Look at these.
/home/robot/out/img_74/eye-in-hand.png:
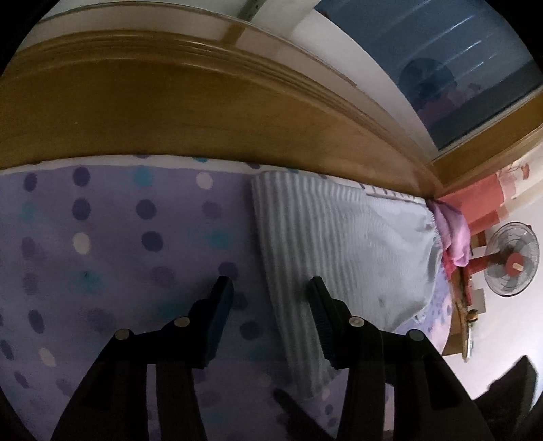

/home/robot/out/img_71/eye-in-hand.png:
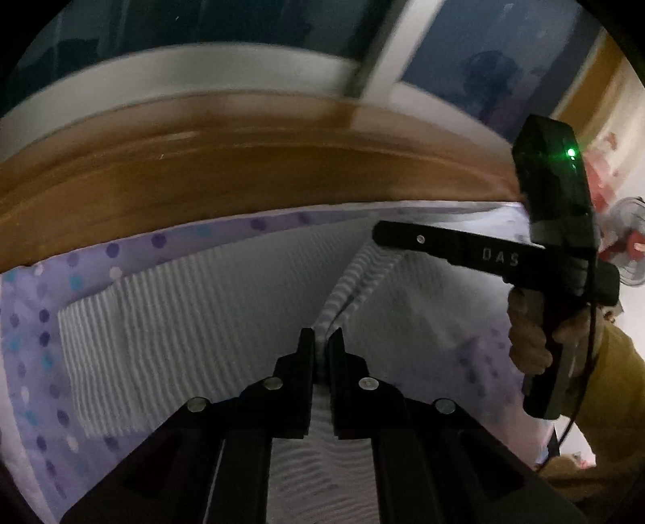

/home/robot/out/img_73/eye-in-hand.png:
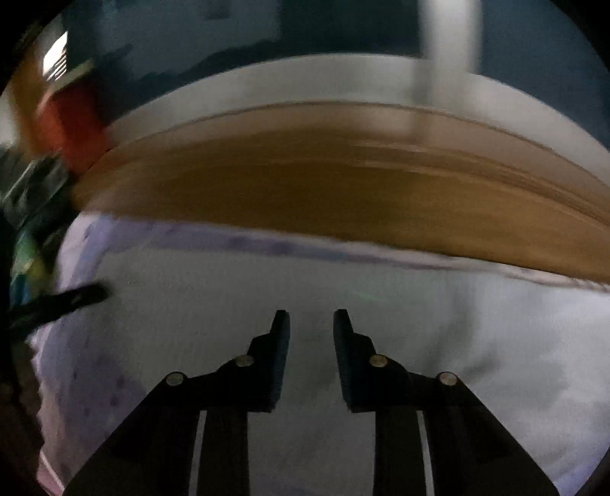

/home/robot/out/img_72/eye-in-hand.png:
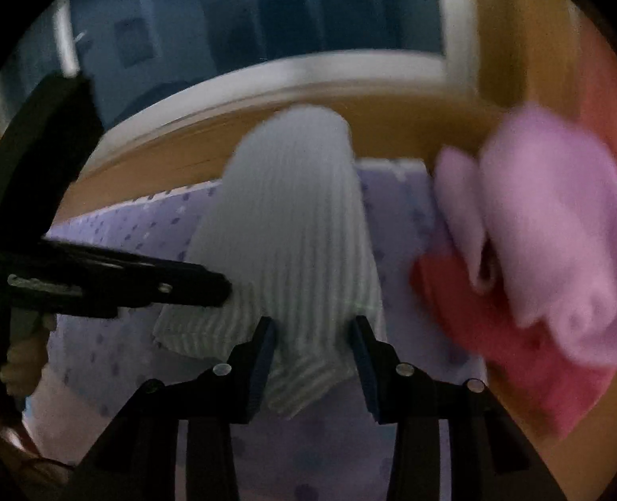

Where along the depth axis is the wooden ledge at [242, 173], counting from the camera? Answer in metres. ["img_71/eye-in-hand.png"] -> Its depth is about 0.174 meters.
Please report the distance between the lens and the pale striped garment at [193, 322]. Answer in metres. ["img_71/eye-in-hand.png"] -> Looks like 0.149 meters.
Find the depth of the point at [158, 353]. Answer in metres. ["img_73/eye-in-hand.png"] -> Somewhere near 0.136 meters.
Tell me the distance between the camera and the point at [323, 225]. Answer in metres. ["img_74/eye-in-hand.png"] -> Maybe 0.166 meters.
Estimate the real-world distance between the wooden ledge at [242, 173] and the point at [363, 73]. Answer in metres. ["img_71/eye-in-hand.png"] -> My estimate is 0.218 meters.
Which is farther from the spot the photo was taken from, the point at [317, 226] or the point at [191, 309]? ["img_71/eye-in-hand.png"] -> The point at [317, 226], by depth.
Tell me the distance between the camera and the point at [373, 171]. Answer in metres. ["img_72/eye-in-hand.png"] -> Somewhere near 0.240 meters.
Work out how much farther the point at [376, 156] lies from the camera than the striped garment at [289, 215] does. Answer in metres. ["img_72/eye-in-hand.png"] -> My estimate is 0.095 meters.
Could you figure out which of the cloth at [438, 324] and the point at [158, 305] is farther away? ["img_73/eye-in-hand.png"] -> The point at [158, 305] is the farther one.
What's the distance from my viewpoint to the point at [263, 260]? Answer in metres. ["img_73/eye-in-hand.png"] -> Somewhere near 0.170 meters.
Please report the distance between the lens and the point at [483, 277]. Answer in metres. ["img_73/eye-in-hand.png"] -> Its depth is about 0.134 meters.
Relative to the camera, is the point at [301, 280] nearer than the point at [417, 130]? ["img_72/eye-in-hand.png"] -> yes
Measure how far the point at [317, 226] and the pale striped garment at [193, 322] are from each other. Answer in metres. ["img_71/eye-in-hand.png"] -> About 0.136 meters apart.
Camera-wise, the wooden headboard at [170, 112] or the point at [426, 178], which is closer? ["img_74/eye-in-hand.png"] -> The wooden headboard at [170, 112].
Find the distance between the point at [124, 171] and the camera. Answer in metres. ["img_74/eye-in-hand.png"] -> Roughly 0.103 meters from the viewpoint.
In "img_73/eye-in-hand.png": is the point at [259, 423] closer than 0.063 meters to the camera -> no
